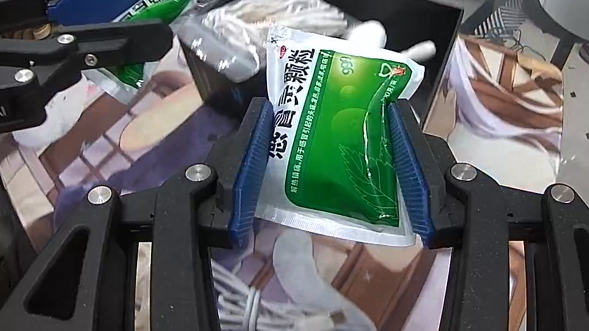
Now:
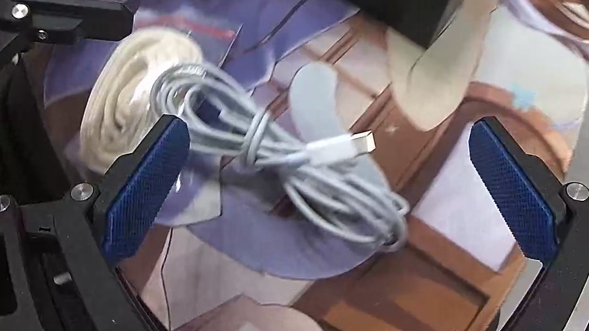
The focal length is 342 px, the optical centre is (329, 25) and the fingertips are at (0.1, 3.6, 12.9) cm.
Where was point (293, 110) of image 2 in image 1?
[279, 275]
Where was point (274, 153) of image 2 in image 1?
[270, 328]
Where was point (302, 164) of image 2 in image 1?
out of view
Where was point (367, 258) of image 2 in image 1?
out of view
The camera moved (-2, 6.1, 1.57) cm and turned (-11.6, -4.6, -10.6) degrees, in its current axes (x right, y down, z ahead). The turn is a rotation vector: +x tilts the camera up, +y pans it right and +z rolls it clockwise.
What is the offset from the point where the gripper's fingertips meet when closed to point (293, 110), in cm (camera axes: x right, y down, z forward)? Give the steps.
Match in image 1: (279, 275)
Lens distortion: too large to triangulate
Depth by eye ≈ 17.1 cm
Right of the camera ≈ -1.9 cm
Down from the camera ≈ 4.4 cm
Offset = (right, down, depth) − fingertips = (-1.9, 4.4, 17.1) − (0.1, 3.6, 12.9) = (-2.0, 0.8, 4.2) cm
Between the fingers? no
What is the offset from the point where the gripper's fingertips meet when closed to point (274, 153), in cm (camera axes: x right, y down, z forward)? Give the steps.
Match in image 1: (270, 328)
Lens distortion: too large to triangulate
Depth by eye ≈ 12.3 cm
Right of the camera ≈ -2.1 cm
Down from the camera ≈ 4.9 cm
Offset = (right, down, depth) − fingertips = (-2.1, 4.9, 12.3) − (0.1, 3.6, 12.9) = (-2.2, 1.3, -0.6) cm
Between the fingers? maybe
